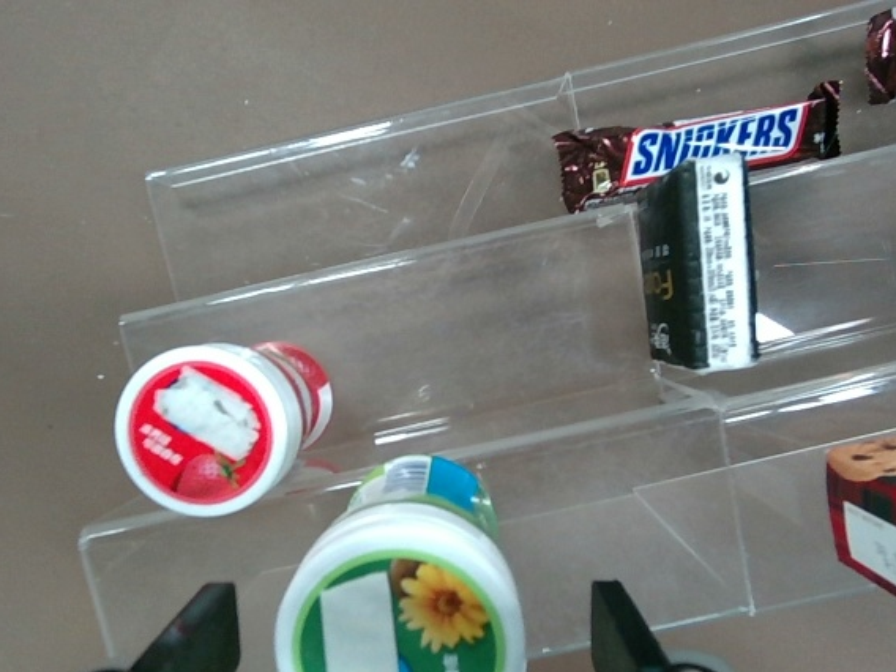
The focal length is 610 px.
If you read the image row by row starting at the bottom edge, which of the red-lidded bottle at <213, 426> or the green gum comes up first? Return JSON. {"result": "the green gum"}
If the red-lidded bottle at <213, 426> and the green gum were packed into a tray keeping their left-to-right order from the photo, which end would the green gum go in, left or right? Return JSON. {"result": "right"}
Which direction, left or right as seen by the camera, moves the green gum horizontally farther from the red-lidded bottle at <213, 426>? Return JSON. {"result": "right"}
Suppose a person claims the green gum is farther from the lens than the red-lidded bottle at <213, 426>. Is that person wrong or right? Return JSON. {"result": "wrong"}
